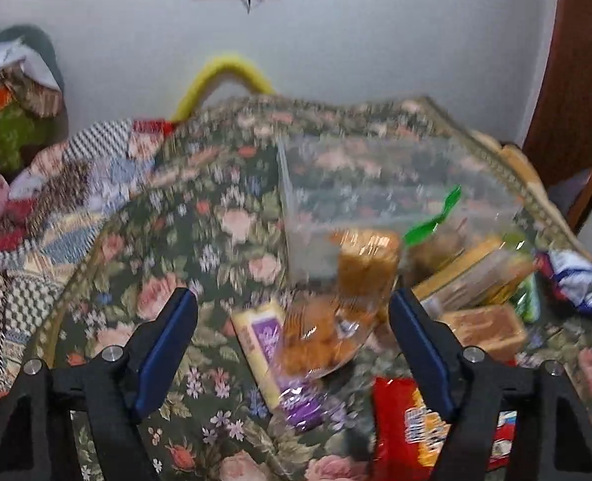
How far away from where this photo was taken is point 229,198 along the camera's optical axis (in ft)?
1.231

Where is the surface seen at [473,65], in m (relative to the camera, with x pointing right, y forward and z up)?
(1.098, 1.409, 1.038)

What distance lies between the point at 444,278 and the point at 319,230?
0.349ft

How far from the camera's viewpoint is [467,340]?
177mm

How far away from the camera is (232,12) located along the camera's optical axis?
41.96 inches

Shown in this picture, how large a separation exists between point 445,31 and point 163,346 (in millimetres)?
1868

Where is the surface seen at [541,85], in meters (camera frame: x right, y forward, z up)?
(1.754, 1.426, 1.039)

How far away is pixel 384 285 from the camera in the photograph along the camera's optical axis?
0.241m

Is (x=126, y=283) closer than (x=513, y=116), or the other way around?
(x=126, y=283)

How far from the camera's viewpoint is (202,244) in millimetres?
324

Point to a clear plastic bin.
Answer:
(374, 193)

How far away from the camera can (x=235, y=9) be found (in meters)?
1.062

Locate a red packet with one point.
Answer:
(414, 427)

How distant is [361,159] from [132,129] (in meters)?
0.722

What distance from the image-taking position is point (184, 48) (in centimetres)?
113.6

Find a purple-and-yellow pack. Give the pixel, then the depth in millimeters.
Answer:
(269, 348), 221 millimeters

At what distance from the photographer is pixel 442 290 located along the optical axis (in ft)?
0.681

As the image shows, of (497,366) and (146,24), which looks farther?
(146,24)

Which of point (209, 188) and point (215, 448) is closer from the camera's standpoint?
point (215, 448)

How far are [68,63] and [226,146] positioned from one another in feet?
4.382

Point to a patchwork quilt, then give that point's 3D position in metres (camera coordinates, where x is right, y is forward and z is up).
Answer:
[45, 208], at (-0.628, 0.575, 0.061)
